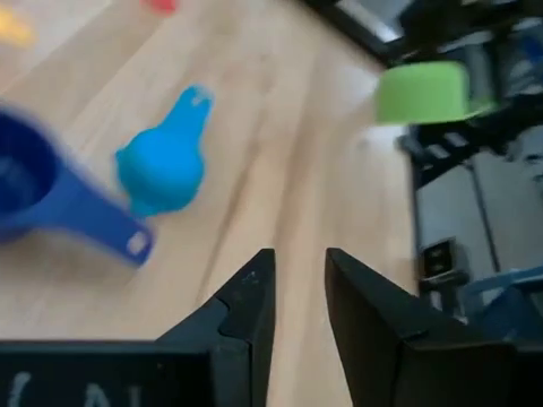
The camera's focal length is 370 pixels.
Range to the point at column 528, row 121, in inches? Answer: roughly 27.9 inches
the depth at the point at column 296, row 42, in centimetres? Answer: roughly 55.3 centimetres
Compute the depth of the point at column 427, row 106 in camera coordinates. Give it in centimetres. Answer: roughly 31.5 centimetres
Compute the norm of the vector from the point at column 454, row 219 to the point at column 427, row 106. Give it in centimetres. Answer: roughly 224.5 centimetres
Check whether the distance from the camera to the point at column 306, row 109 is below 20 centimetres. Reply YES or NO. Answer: NO
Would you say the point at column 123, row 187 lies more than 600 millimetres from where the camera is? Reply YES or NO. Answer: NO
